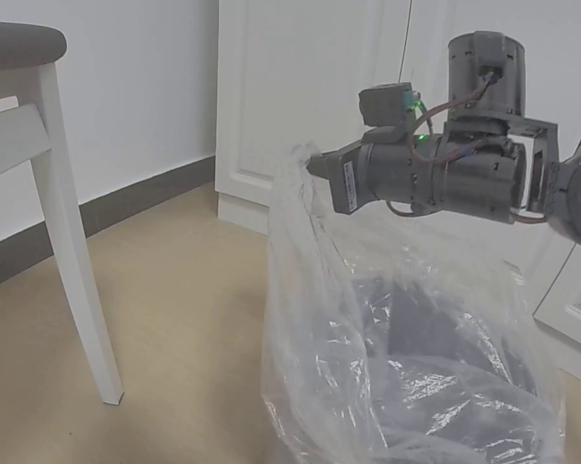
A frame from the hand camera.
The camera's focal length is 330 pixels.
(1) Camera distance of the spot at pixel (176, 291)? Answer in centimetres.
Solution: 62.8 cm
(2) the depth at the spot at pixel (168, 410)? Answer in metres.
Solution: 0.388 m
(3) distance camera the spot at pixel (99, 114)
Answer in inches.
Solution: 28.0 in
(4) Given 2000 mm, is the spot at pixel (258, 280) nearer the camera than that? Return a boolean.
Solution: true
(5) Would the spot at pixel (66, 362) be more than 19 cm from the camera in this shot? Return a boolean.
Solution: true
